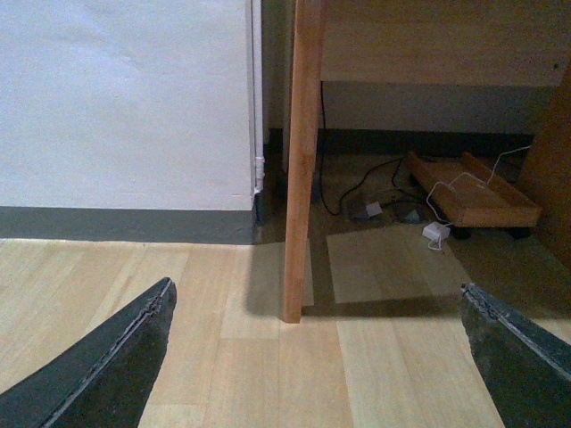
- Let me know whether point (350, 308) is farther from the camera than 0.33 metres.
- yes
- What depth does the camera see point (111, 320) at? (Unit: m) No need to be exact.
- 0.08 metres
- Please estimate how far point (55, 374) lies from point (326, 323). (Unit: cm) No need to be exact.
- 73 centimetres
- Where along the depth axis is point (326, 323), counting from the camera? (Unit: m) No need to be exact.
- 0.76 metres
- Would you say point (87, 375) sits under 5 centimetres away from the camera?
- no
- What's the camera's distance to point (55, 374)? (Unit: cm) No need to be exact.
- 7 centimetres
